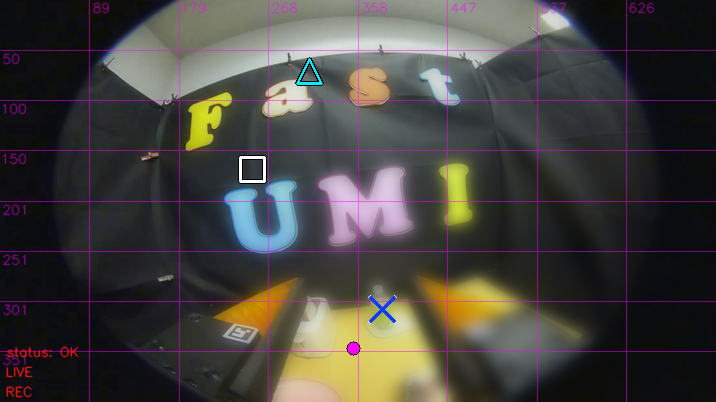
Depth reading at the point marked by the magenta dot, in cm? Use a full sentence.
Judging by eye, the point marked by the magenta dot is 49.2 cm from the camera.

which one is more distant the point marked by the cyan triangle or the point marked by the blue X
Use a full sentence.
Checking the point marked by the cyan triangle against the point marked by the blue X, the farther from the camera turns out to be the point marked by the cyan triangle.

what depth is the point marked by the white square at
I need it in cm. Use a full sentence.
The scene depth at the point marked by the white square is 82.7 cm.

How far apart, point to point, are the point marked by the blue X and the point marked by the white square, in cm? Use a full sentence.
The point marked by the blue X and the point marked by the white square sit about 80.5 cm from each other.

